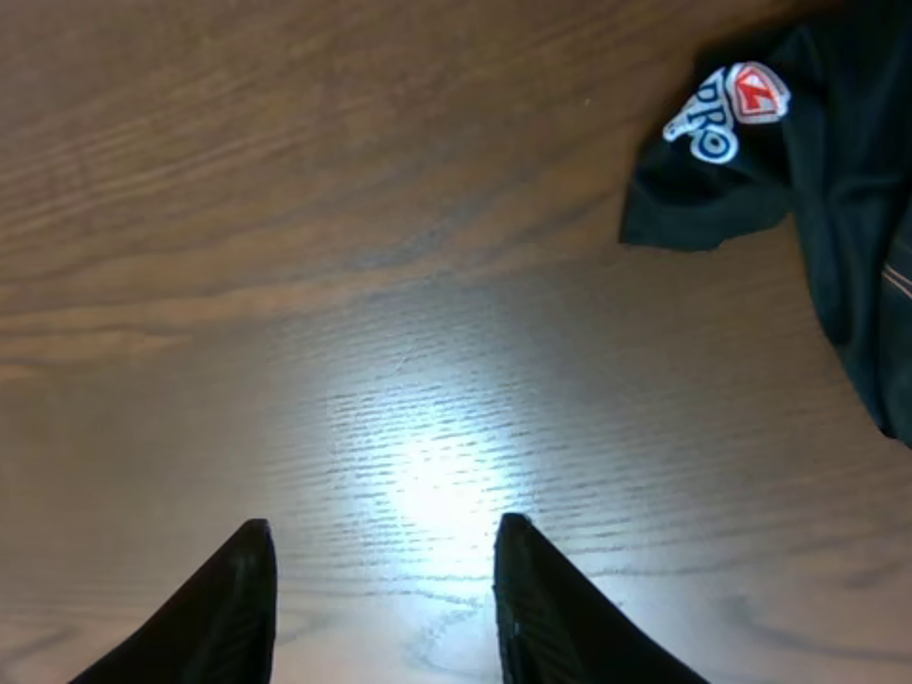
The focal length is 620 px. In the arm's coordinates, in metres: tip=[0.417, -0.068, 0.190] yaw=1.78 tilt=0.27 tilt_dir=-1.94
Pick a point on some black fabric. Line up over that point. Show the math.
Black fabric: pixel (871, 162)
Spot straight below the gripper: (484, 297)
Offset right in the image ≈ 0.130 m
Offset up in the image ≈ 0.060 m
Image right, in the arm's axes = (cos(yaw), sin(yaw)) = (cos(1.78), sin(1.78)) = (-0.208, 0.978)
Image up, in the arm's axes = (-sin(yaw), cos(yaw)) = (-0.978, -0.208)
Move = offset right · image right + offset up · image up = 0.130 · (-0.208, 0.978) + 0.060 · (-0.978, -0.208) = (-0.086, 0.115) m
Target = tip + move = (0.417, -0.068) + (-0.086, 0.115) = (0.331, 0.047) m
Length of the move = √((-0.086)² + 0.115²) = 0.144 m
Already lined up (within 0.02 m)? 0.144 ≥ 0.02, so no
